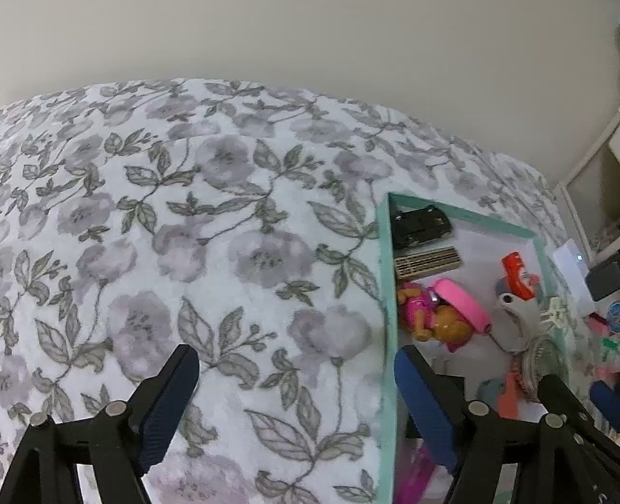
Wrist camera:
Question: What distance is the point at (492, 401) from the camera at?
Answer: ~19.3 cm

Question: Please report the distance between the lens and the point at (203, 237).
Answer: ~24.8 cm

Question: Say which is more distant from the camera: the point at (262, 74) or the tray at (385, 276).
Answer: the point at (262, 74)

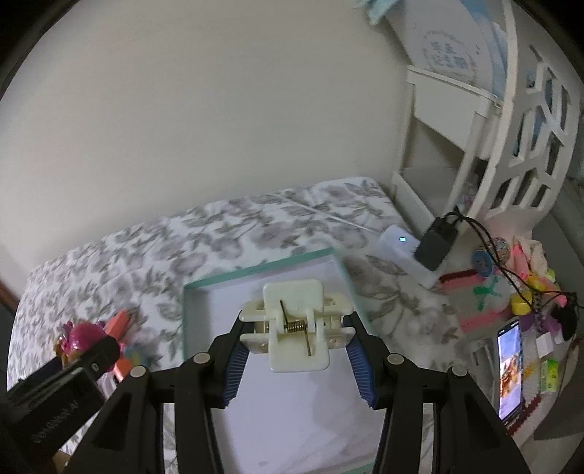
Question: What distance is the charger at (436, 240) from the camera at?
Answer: ~24.7 cm

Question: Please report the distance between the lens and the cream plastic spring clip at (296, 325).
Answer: ~8.5 cm

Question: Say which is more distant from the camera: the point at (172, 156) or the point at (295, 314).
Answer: the point at (172, 156)

